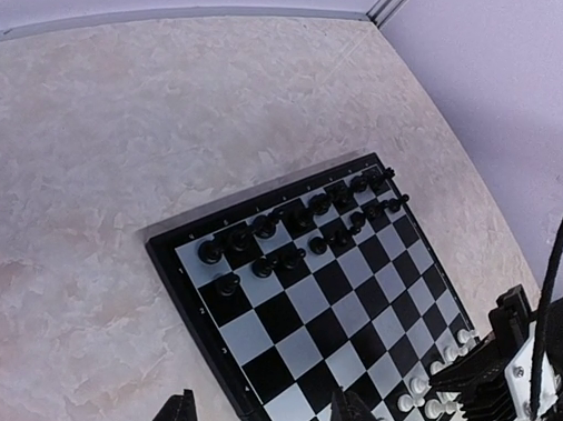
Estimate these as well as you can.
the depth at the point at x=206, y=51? Approximately 39.9 centimetres.
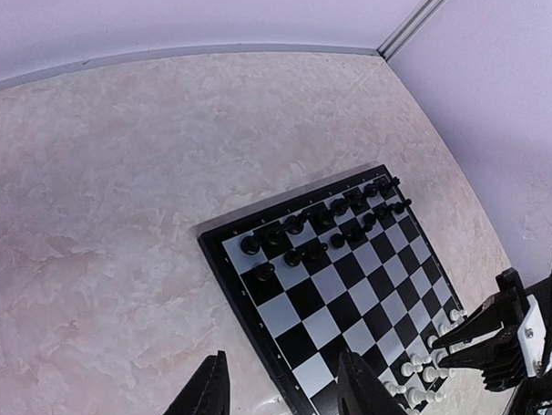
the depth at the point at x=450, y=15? Approximately 54.3 centimetres.
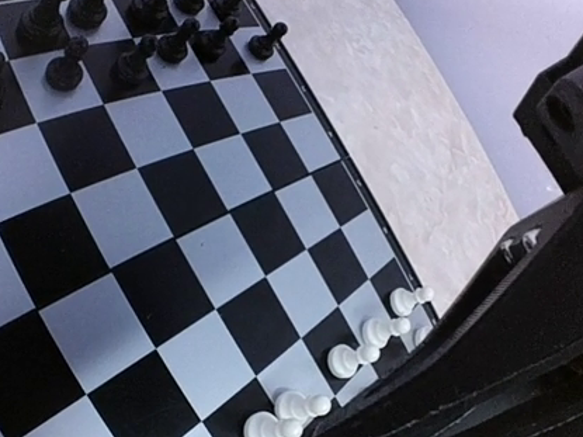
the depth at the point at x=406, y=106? Approximately 40.9 centimetres.
